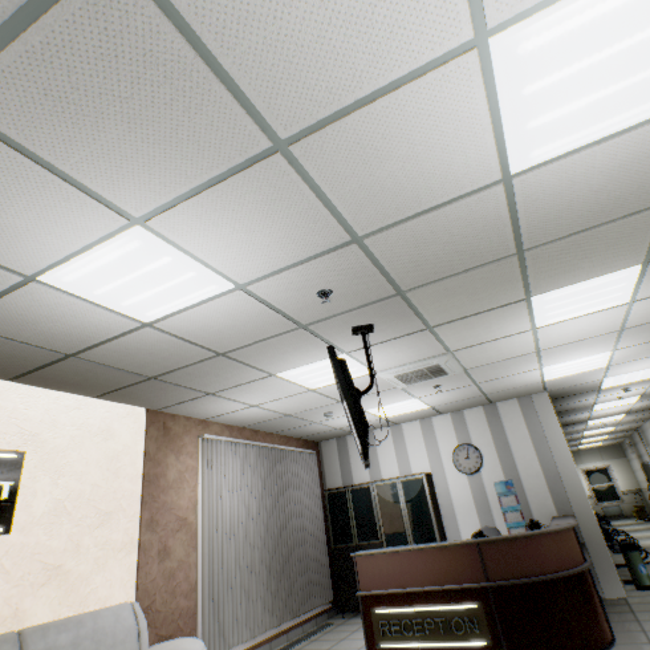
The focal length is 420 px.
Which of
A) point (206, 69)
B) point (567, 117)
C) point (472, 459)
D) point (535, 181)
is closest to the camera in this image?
point (206, 69)

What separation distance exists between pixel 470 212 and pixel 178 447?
5287 mm

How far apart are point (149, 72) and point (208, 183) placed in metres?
0.67

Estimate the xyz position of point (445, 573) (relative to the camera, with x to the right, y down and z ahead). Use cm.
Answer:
(142, 293, 529)

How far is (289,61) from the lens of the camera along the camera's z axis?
169 centimetres

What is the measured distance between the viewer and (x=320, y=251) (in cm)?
299

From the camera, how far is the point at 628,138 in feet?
7.83

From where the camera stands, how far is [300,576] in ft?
25.8

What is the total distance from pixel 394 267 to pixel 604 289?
8.02ft

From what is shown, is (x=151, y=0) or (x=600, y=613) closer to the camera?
(x=151, y=0)

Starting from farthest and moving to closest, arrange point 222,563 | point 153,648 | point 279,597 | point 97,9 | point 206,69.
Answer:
1. point 279,597
2. point 222,563
3. point 153,648
4. point 206,69
5. point 97,9

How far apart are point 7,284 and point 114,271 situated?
28.8 inches

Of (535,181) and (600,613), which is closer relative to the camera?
(535,181)

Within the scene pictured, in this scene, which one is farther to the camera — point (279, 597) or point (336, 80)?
point (279, 597)

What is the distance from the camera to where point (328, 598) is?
27.6 feet

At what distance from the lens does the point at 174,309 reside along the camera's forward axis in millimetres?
3474

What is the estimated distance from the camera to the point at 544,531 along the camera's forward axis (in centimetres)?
516

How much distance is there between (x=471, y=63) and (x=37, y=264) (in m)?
2.76

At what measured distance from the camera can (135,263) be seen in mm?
2817

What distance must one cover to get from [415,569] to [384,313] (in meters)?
3.41

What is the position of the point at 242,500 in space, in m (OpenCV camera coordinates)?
(-1.34, 2.81, 7.04)

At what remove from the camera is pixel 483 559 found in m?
5.16

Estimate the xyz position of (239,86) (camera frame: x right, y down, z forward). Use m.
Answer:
(-0.37, -1.04, 1.77)
